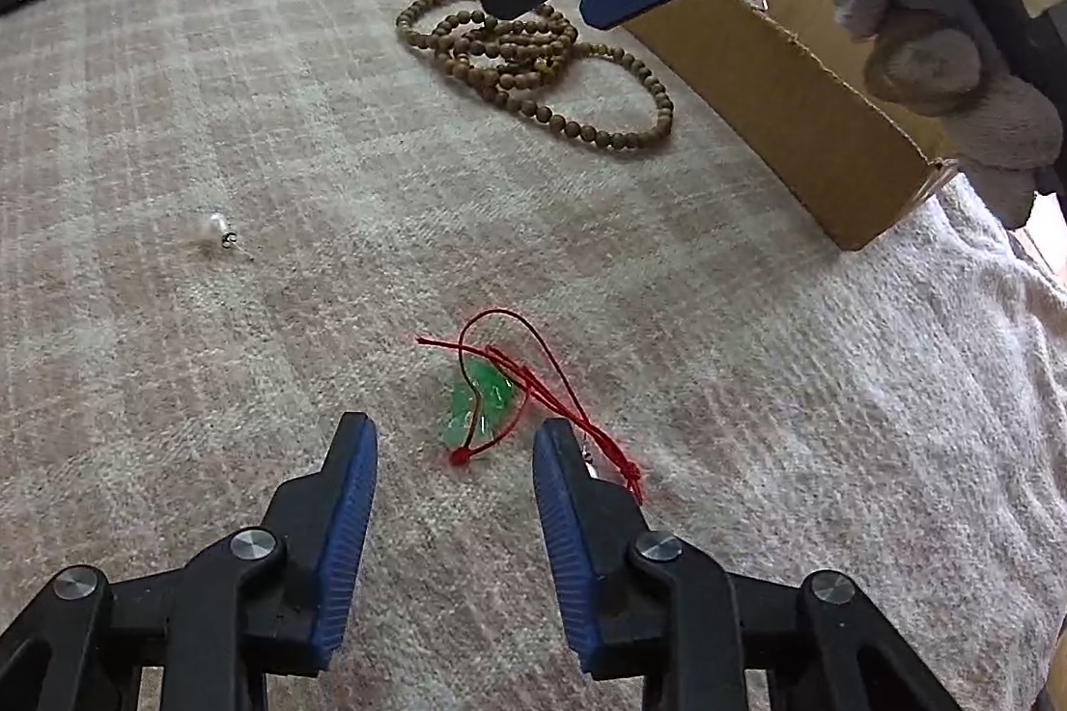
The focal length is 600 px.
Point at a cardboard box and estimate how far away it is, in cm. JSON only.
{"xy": [782, 75], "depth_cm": 22.1}
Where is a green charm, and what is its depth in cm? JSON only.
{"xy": [497, 394], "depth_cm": 15.5}
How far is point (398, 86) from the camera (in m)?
0.230
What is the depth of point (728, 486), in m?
0.150
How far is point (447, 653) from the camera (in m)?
0.114
